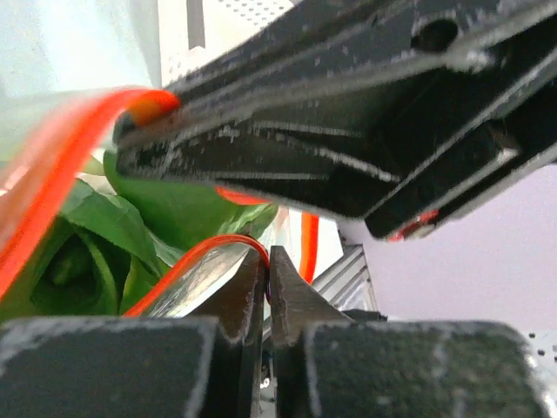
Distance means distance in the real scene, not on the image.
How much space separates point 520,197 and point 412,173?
61.0cm

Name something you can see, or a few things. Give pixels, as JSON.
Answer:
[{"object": "firmer orange zipper", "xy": [31, 196]}]

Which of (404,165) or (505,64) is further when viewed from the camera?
(404,165)

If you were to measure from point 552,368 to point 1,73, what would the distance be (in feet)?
1.810

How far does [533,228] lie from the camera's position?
1.988ft

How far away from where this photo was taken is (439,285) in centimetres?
71.7

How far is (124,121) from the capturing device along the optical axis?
0.091 metres

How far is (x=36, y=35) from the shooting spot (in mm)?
322

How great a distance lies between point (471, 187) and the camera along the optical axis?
4.30 inches

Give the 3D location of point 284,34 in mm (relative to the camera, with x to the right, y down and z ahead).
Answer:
(1, -42, 90)

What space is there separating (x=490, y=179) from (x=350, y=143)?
4.0cm

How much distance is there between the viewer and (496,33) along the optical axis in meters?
0.074

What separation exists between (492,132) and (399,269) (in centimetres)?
70.4

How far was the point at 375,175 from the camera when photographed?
0.113 m

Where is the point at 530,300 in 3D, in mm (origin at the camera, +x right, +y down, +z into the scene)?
(423, 154, 631)

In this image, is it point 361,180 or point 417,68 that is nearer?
point 417,68

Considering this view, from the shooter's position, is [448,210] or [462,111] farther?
[448,210]

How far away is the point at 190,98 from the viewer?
3.54 inches
